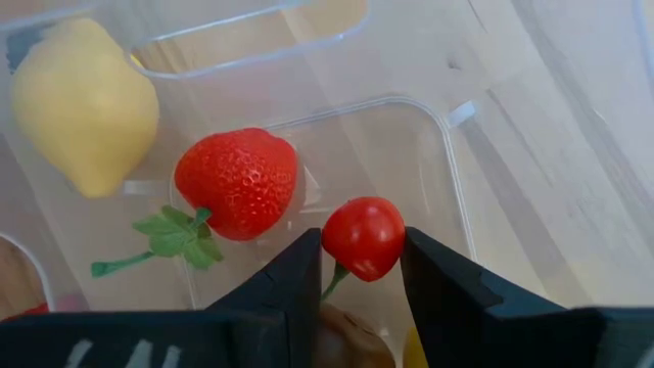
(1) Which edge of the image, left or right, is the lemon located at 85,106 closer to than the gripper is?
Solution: left
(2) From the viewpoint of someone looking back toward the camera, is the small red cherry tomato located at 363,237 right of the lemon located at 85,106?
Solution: no
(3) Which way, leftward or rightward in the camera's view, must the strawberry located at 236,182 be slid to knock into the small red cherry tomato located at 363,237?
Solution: rightward
